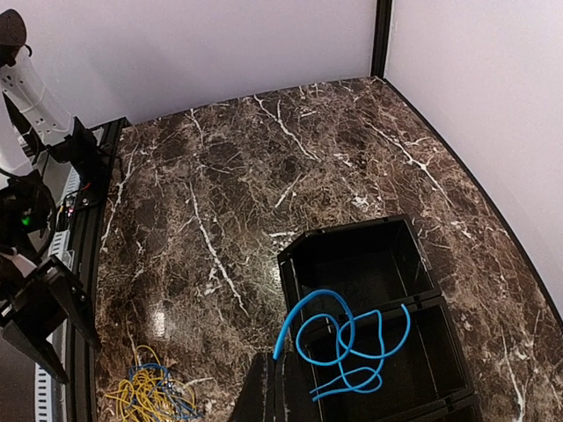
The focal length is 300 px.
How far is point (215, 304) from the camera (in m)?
0.401
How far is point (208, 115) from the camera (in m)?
0.679
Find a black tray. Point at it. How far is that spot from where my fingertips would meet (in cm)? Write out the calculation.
Where the fingertips would meet: pixel (274, 364), depth ≈ 9.4 cm
Black tray: pixel (368, 261), depth ≈ 41.9 cm
Forward = object depth − fingertip depth = 41.9 − 9.4 = 32.5 cm
Right of the fingertips ≈ 13.7 cm
Down from the fingertips ≈ 2.0 cm
Straight-line distance = √(forward² + right² + down²) = √(32.5² + 13.7² + 2.0²) = 35.3 cm
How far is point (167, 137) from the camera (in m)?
0.643
